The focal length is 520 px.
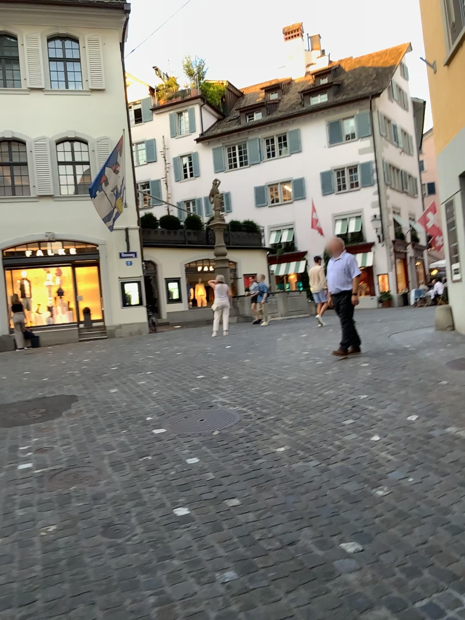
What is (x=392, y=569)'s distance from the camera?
2312mm

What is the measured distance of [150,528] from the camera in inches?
109

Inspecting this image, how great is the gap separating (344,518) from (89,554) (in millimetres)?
1319

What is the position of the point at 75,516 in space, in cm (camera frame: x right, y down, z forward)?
(-89, 121, 294)

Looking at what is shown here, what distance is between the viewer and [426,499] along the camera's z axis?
115 inches

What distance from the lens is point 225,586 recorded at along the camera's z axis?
2254 mm

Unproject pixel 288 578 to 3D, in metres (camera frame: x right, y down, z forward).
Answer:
(0.25, 1.22, 2.29)

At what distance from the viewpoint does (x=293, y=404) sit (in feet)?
16.3

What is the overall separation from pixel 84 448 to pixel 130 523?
4.72 ft

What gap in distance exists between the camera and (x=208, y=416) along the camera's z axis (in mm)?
4789

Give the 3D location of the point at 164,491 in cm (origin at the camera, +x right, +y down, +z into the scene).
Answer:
(-41, 116, 319)

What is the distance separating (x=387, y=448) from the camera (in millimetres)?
3688

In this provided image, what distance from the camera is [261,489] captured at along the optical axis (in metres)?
3.16

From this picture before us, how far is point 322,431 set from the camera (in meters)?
4.14
